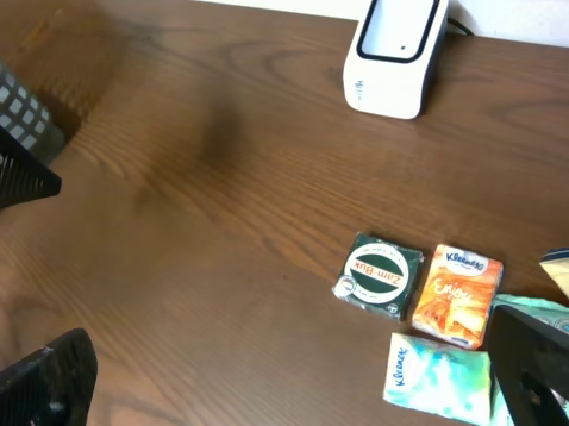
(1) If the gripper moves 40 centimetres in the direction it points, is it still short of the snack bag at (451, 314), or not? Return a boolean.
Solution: False
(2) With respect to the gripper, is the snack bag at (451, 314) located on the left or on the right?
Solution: Right.
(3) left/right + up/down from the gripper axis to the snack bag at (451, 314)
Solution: Right by 13.5 centimetres, down by 13.0 centimetres.
